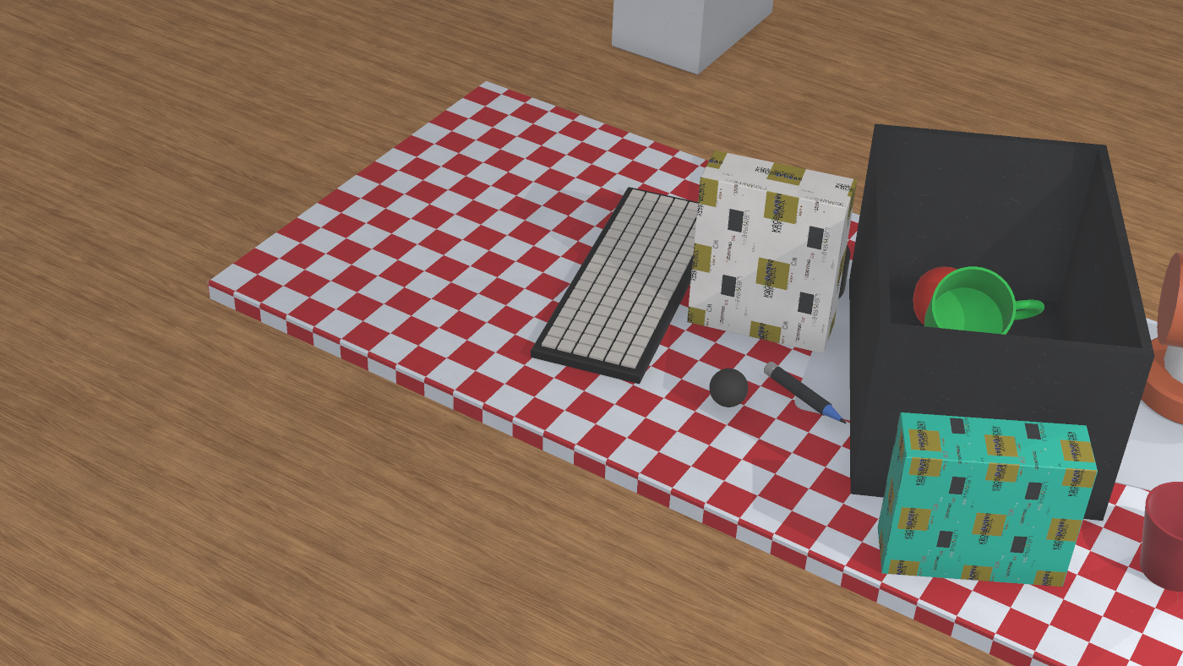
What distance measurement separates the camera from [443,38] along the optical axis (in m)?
3.801

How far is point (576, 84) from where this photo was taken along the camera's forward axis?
12.024 ft

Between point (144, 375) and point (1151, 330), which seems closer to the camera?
point (1151, 330)

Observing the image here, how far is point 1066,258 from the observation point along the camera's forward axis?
6.562ft

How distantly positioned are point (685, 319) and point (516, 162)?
0.389 metres

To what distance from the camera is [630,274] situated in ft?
6.667

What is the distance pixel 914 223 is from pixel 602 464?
0.493 meters

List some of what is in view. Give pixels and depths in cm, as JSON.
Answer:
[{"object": "ball", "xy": [728, 387], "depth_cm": 184.6}, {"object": "marker", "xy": [801, 391], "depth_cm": 187.7}]

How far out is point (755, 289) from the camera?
6.327 ft

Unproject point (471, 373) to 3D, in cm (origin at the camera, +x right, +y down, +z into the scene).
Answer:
(-13.5, 4.5, 190.4)

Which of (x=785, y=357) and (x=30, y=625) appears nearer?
(x=785, y=357)

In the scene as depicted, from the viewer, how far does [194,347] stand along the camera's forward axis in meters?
2.919

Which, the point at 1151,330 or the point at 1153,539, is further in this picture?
the point at 1151,330

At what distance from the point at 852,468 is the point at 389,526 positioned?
101.9 centimetres

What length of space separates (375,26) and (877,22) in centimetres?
115.5

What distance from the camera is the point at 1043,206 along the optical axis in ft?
6.431

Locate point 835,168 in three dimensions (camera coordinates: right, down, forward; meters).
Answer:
(0.494, -0.333, 3.439)

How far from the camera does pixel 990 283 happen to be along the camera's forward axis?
1.887 metres
